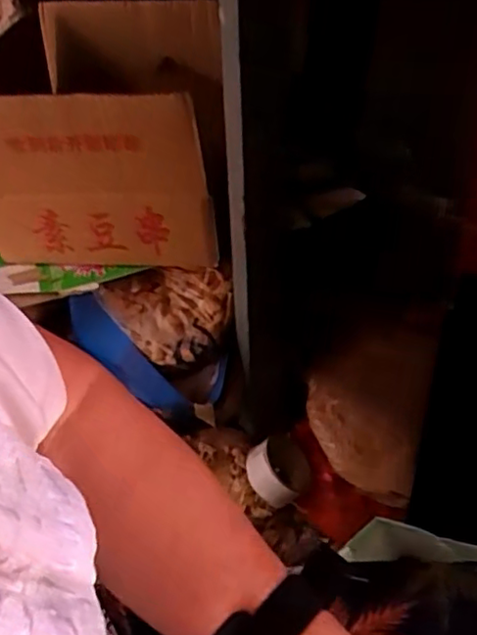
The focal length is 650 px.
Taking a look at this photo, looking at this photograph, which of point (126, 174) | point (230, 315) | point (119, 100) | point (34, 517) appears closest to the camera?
point (34, 517)

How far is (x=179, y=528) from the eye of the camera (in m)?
0.31

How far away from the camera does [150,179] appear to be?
27.59 inches

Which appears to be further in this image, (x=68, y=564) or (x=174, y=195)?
(x=174, y=195)

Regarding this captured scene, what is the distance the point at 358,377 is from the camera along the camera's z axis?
888 millimetres

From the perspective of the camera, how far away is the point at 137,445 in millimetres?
323

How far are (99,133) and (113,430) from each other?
1.412ft

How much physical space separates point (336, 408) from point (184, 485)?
0.56m

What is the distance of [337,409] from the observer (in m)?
0.86

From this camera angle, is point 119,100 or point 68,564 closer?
point 68,564

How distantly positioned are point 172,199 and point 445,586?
19.03 inches

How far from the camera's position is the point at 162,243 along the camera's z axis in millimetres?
772

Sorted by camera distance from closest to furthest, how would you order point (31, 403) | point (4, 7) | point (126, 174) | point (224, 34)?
point (31, 403) < point (224, 34) < point (126, 174) < point (4, 7)

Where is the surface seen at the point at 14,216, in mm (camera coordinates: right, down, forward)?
(-270, -121, 774)

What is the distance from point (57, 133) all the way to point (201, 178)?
0.16 metres

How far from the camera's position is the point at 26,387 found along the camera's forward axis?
0.29 m

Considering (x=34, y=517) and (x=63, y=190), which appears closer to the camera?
(x=34, y=517)

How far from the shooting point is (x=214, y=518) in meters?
0.32

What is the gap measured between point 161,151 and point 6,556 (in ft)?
1.70

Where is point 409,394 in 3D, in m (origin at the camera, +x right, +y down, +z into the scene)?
(0.229, 0.104, 0.870)

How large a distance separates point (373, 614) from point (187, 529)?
0.503ft

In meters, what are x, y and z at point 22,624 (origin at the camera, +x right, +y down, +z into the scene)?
(-0.068, 0.096, 0.199)

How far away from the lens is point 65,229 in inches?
30.49
